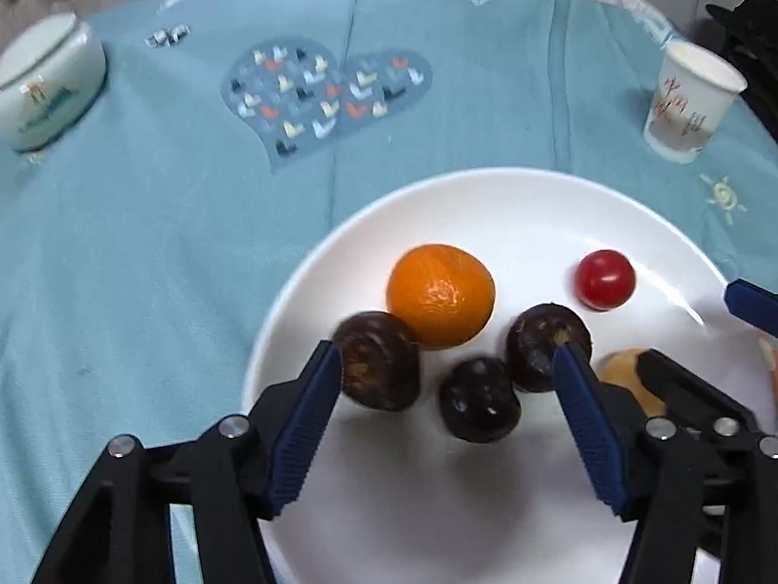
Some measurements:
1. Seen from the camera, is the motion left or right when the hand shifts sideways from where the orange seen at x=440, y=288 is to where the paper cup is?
right
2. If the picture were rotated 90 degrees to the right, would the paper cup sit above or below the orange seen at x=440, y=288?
below
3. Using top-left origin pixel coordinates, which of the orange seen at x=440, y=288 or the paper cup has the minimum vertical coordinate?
the paper cup
